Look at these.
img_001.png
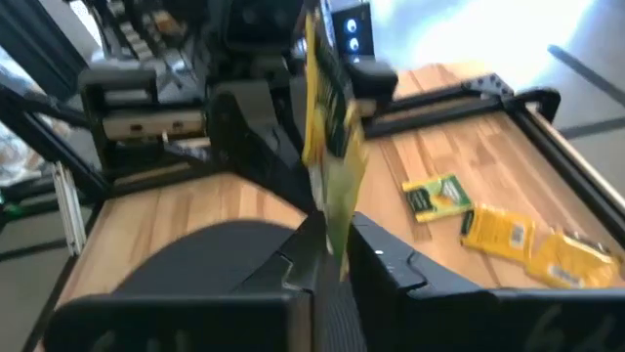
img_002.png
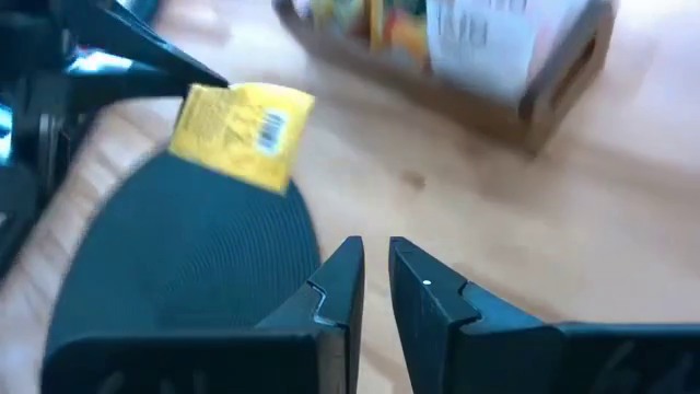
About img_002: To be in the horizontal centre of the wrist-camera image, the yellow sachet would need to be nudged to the right.
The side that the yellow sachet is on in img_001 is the right.
